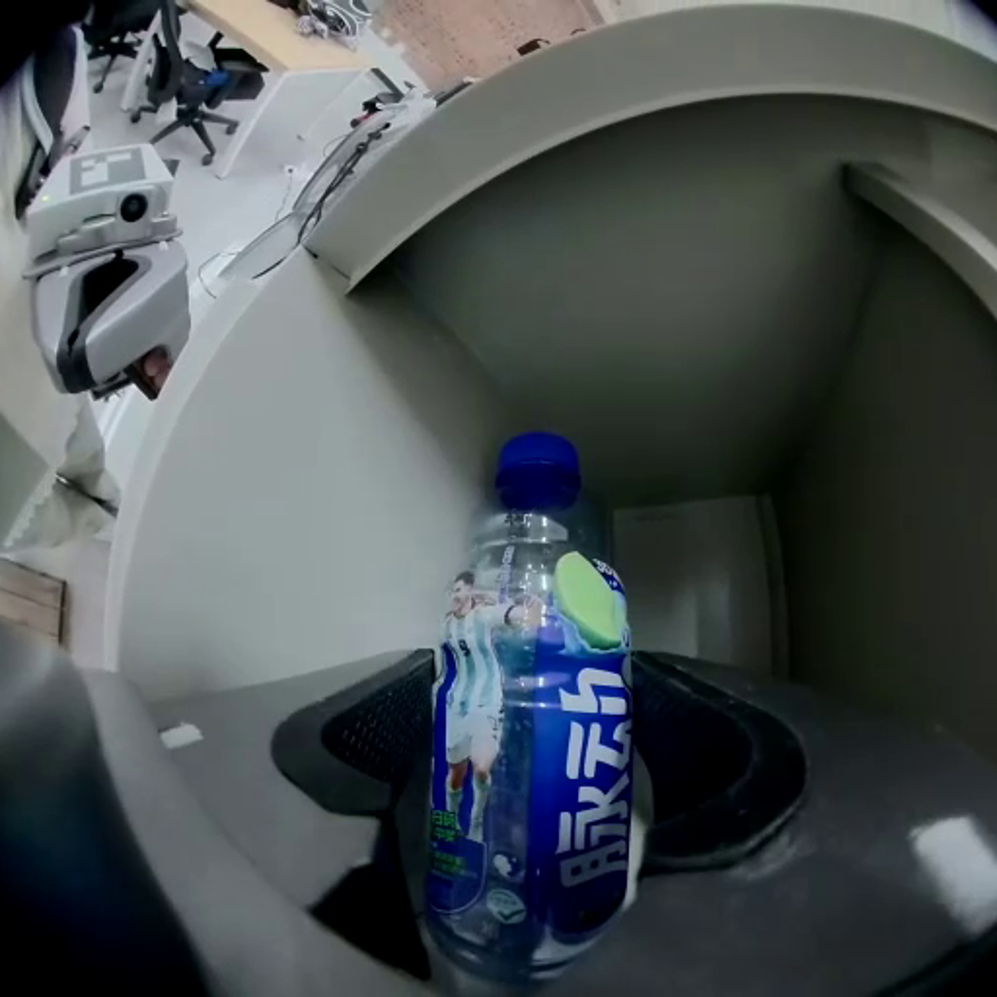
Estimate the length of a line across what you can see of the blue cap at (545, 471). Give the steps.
Physical span ≈ 3.2 cm
Endpoints: (497, 471), (579, 471)
Span in the image = 579 - 497 = 82 px
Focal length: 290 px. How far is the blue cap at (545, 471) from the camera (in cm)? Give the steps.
Distance = focal length × physical span / span in the image = 290 × 3.2 / 82 = 11.3 cm
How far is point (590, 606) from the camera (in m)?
0.081
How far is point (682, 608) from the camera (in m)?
0.308
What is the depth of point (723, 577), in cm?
29.4
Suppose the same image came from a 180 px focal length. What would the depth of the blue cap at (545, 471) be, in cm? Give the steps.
Distance = focal length × physical span / span in the image = 180 × 3.2 / 82 = 7.0 cm
